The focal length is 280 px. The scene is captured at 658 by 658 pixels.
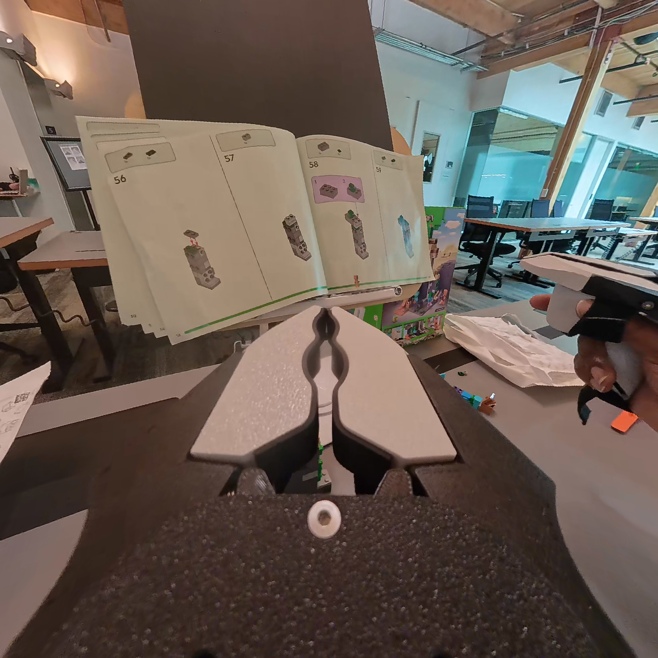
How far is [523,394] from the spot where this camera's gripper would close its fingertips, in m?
0.47

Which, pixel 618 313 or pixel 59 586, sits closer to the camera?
pixel 59 586

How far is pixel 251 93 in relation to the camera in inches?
11.15

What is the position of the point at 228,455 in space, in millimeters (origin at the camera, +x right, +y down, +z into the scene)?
(-23, 29, 63)

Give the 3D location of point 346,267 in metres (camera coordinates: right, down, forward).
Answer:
(0.020, -0.071, 0.322)

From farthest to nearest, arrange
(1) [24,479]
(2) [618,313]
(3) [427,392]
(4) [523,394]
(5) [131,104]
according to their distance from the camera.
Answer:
(4) [523,394]
(1) [24,479]
(5) [131,104]
(2) [618,313]
(3) [427,392]

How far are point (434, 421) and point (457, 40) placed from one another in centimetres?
638.5

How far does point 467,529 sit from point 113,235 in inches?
12.02

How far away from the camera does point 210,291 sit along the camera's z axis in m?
0.25

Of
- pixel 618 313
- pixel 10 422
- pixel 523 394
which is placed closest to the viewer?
pixel 618 313

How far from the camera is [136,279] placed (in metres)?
0.24

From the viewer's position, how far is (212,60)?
0.27 m

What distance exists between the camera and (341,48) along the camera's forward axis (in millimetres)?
338

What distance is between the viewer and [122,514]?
52 millimetres

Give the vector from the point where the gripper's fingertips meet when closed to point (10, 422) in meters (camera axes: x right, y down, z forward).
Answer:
(-0.308, 0.100, 0.124)

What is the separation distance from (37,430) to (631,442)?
77.3cm

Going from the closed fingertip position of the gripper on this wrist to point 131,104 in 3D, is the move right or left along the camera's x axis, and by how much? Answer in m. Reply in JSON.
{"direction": "left", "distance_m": 0.175}

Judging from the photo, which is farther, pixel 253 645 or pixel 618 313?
pixel 618 313

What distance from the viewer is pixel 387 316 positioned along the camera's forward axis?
51.7 cm

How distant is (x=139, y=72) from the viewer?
24.5 centimetres

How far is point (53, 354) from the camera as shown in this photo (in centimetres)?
152.9

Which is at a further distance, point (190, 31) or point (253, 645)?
point (190, 31)

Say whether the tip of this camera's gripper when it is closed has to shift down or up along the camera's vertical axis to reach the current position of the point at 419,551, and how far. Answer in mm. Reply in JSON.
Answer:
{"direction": "down", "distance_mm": 46}

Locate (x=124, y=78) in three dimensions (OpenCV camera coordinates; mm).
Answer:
(-3354, -4113, 4529)

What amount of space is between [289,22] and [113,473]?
0.53 meters

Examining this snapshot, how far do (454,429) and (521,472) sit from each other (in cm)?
1.5

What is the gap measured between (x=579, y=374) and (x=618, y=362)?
0.03m
